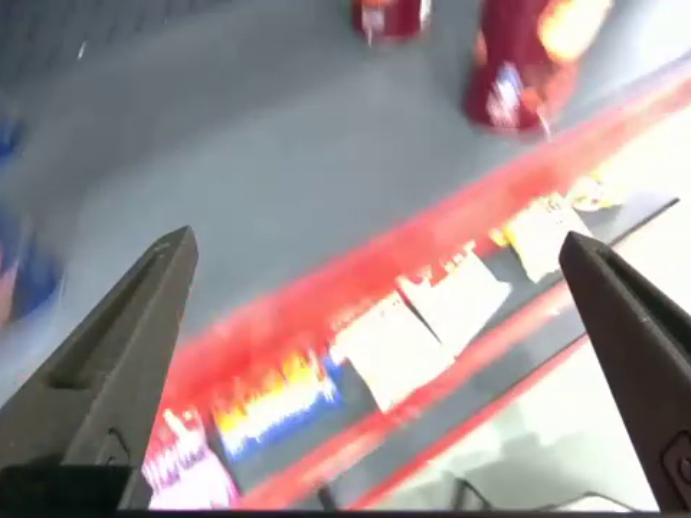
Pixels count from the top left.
At what distance from the camera does point <665, 383> appear?
A: 12.1 cm B: 5.8 cm C: 17.5 cm D: 8.4 cm
D: 8.4 cm
How far is point <167, 133> from me, looking through this camera?
A: 17.2 cm B: 34.4 cm
B: 34.4 cm
Find the depth of point <685, 33>.
A: 37.0 cm B: 116.2 cm C: 65.6 cm D: 20.9 cm
A: 37.0 cm
Give me the depth of point <494, 315>.
A: 203.0 cm B: 344.9 cm C: 119.4 cm D: 70.3 cm
D: 70.3 cm
Distance of point <104, 241> from the lens?
A: 18.2 cm B: 29.0 cm
B: 29.0 cm
Along the viewing direction, how far away is point <303, 242>?
A: 28.0 cm B: 18.4 cm C: 42.8 cm D: 12.0 cm
A: 28.0 cm
